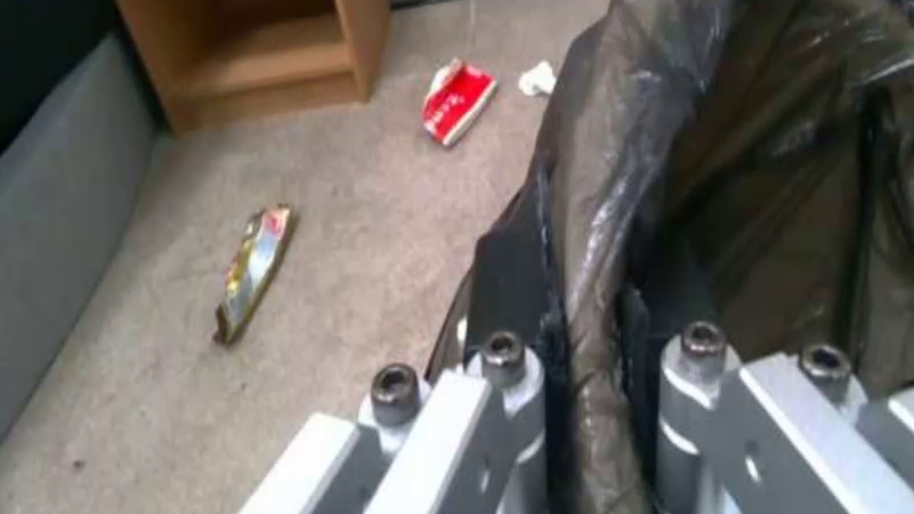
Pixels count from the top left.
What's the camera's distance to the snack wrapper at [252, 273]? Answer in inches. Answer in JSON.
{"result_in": 31.9}
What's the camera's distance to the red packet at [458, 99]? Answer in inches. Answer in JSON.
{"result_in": 39.7}
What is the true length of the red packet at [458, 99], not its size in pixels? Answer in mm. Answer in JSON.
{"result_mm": 148}
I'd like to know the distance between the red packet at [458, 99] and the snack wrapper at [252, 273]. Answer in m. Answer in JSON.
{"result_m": 0.402}
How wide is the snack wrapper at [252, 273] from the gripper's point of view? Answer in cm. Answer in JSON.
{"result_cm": 5.8}
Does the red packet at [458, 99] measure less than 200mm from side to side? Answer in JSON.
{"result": true}
